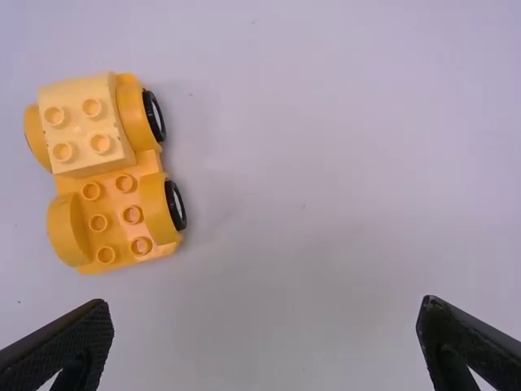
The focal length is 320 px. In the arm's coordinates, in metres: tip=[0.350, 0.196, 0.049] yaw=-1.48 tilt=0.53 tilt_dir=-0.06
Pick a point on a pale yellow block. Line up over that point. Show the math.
Pale yellow block: at (85, 138)
Spot straight below the gripper: (251, 272)
Error right in the picture ≈ -0.074 m
Error up in the picture ≈ 0.065 m
Picture right, in the arm's axes = (cos(yaw), sin(yaw)) = (cos(-1.48), sin(-1.48)) = (0.091, -0.996)
Picture up, in the arm's axes = (-sin(yaw), cos(yaw)) = (0.996, 0.091)
Move = error right × picture right + error up × picture up = -0.074 × (0.091, -0.996) + 0.065 × (0.996, 0.091) = (0.058, 0.080) m
Goal = tip + move = (0.350, 0.196) + (0.058, 0.080) = (0.408, 0.276) m
Distance to move = √(0.058² + 0.080²) = 0.099 m
Lined up before the move (within 0.02 m)? 0.099 ≥ 0.02, so no
